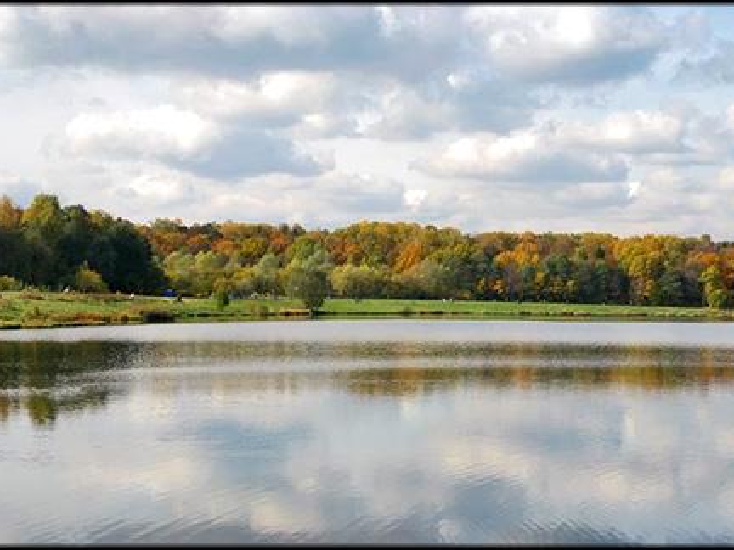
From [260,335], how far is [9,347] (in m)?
19.1

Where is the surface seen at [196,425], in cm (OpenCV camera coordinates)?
(-394, 347, 2289)

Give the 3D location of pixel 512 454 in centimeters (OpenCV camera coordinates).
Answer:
(285, 355, 2021)

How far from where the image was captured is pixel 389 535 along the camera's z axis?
45.6 feet

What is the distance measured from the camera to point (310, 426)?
23.3 meters

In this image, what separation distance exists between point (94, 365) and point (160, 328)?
96.9 ft

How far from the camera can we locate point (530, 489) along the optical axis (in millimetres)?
17078

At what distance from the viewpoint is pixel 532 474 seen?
18.3 metres

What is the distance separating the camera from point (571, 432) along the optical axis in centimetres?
2328

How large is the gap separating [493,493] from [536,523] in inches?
74.3

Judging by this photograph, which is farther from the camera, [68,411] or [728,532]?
[68,411]

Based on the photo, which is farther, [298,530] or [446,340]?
[446,340]

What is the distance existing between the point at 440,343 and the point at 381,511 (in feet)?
133

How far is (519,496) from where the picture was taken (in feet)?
54.4

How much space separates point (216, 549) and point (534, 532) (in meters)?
4.54

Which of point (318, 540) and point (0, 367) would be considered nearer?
point (318, 540)

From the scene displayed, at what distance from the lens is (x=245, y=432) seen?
22188 mm

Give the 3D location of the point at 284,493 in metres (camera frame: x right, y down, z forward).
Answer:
(-1.34, 3.54, 16.21)

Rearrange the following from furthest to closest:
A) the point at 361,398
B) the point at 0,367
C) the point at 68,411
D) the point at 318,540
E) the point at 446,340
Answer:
the point at 446,340, the point at 0,367, the point at 361,398, the point at 68,411, the point at 318,540

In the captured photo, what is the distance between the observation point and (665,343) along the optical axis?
5973 cm

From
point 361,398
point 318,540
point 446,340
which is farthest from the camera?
point 446,340

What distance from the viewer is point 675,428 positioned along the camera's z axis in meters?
24.1

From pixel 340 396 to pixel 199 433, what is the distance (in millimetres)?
8215
